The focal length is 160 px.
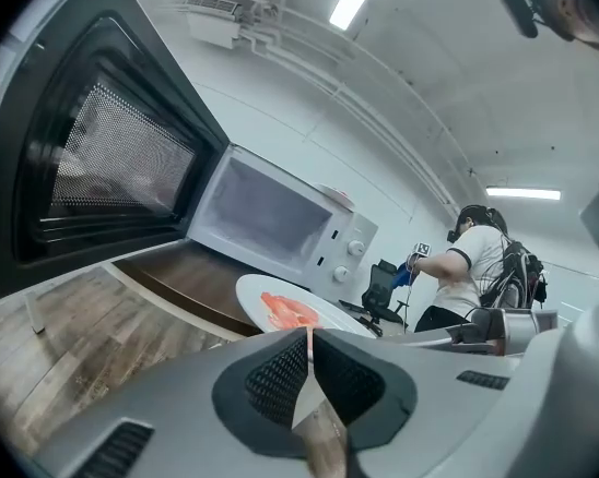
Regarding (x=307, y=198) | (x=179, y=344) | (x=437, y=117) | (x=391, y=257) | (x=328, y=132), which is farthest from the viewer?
(x=391, y=257)

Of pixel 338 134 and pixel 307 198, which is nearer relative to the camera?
pixel 307 198

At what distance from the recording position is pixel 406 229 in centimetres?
282.7

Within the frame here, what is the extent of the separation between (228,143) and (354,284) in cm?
285.1

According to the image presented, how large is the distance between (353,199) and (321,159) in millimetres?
786

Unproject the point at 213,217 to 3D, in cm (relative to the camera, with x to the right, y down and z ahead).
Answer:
(-25.8, -6.4, 47.0)

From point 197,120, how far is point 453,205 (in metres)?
3.873

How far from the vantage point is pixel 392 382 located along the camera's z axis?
0.042 meters

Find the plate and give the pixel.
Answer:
(251, 291)

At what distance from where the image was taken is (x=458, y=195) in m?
2.556

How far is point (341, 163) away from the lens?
235.5 centimetres

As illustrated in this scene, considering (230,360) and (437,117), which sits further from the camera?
(437,117)

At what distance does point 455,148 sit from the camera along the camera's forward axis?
1942 mm

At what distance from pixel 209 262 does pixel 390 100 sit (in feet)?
10.048

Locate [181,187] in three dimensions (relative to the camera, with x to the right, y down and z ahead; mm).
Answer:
(-213, -94, 262)

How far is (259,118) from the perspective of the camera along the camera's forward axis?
1.999m

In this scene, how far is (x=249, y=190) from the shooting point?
1.815 feet

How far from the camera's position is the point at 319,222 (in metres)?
0.452
